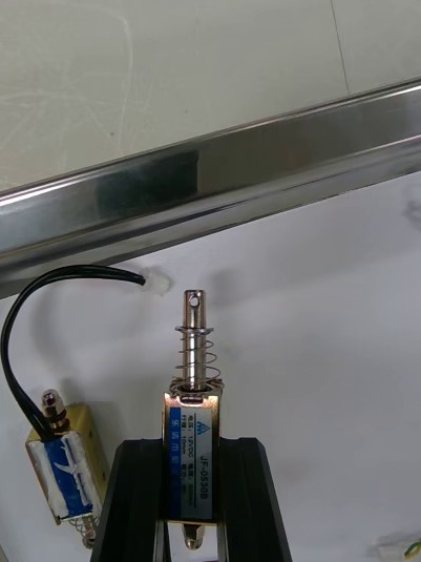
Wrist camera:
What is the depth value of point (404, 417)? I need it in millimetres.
around 147 mm
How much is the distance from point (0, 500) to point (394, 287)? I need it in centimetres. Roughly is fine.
around 14 cm
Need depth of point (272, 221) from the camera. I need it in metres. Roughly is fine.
around 0.12 m
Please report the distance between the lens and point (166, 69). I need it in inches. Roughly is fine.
around 4 in
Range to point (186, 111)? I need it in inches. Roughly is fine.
around 4 in
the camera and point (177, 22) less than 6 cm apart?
no
